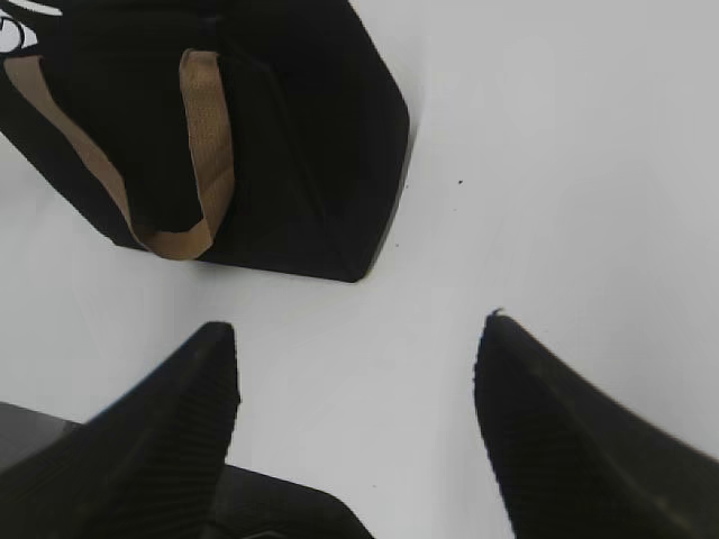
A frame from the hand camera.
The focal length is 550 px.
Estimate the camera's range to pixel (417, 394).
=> 38 cm
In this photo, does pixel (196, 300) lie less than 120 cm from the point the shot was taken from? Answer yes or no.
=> yes
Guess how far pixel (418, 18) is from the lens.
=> 53 cm
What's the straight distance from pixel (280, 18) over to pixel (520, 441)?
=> 27 cm
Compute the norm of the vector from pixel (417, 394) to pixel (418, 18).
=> 35 cm
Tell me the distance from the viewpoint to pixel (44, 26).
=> 34 cm
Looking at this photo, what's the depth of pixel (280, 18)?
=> 30 cm
